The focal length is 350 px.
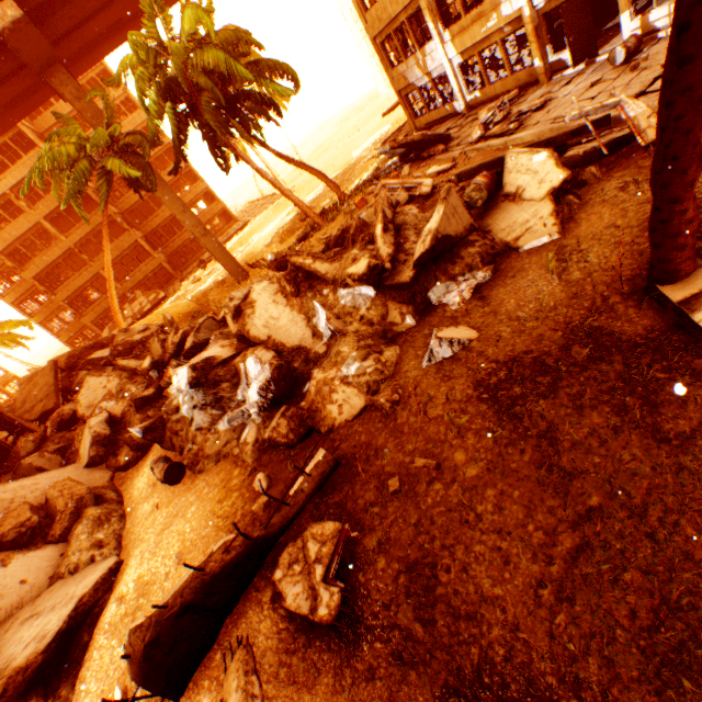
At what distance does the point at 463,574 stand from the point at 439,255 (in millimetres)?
5967

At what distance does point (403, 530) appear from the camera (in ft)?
15.2

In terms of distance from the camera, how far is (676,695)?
275cm

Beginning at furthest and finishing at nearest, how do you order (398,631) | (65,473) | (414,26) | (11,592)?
(414,26) → (65,473) → (11,592) → (398,631)

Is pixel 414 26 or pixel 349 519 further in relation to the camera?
pixel 414 26

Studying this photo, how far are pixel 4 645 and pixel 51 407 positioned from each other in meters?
13.1

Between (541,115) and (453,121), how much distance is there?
8.40 m

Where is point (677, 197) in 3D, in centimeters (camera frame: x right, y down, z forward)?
(368, -173, 396)

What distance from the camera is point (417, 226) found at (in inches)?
352

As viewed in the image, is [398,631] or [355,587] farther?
[355,587]

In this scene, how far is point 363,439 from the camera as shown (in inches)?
249

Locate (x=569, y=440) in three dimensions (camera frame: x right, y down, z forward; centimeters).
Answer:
(273, 111, 438)

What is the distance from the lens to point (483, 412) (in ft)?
17.1

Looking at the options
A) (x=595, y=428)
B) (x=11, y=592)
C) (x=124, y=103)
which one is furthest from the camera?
(x=124, y=103)

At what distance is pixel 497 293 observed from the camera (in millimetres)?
6758

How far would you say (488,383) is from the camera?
553 cm

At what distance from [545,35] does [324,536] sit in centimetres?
1944

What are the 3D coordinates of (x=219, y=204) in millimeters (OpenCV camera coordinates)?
(-17482, -19530, 46812)

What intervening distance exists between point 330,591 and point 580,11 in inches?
750

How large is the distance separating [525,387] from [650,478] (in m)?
1.75

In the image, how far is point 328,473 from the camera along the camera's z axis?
5.83 metres

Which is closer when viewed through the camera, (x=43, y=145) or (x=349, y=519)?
(x=349, y=519)

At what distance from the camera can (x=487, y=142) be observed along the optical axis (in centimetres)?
1350
